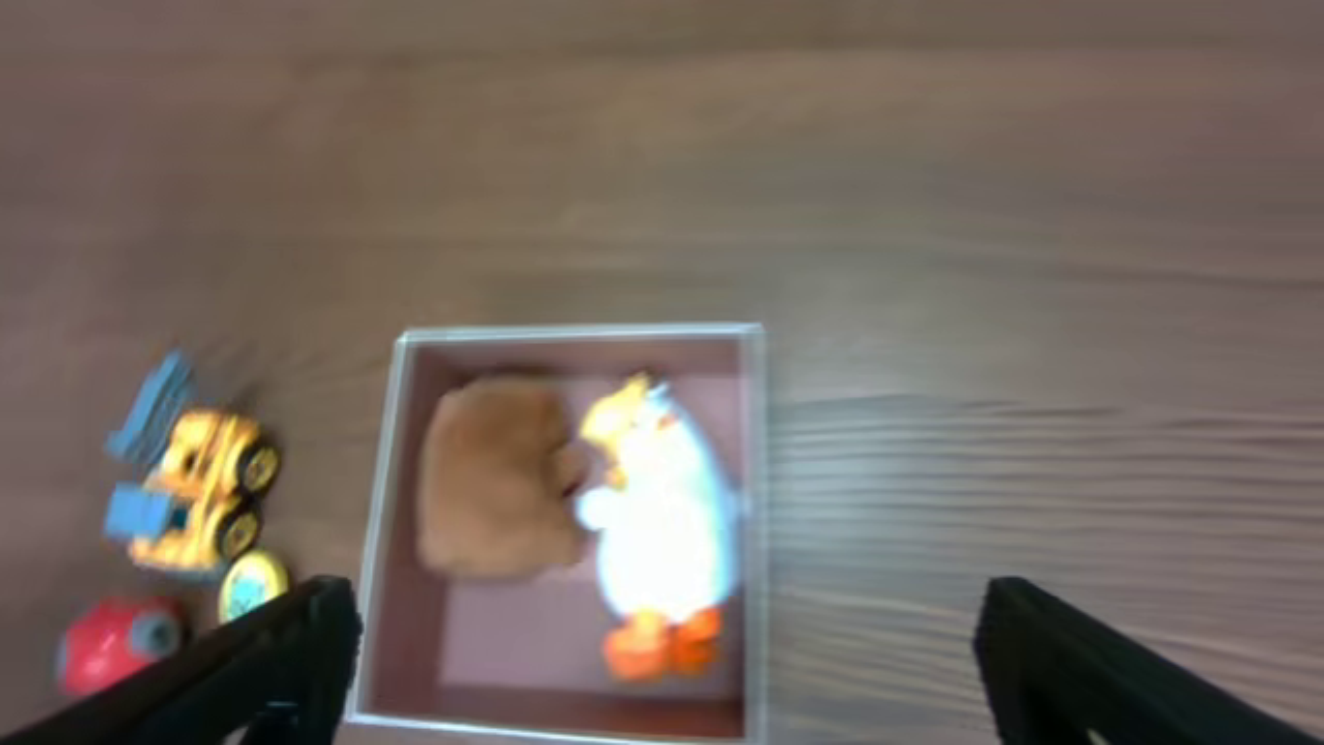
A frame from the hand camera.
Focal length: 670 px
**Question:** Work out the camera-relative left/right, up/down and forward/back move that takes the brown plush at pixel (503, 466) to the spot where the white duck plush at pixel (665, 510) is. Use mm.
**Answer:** right 82, down 20, back 10

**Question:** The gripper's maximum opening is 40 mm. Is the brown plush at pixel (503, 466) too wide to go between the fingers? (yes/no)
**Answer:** yes

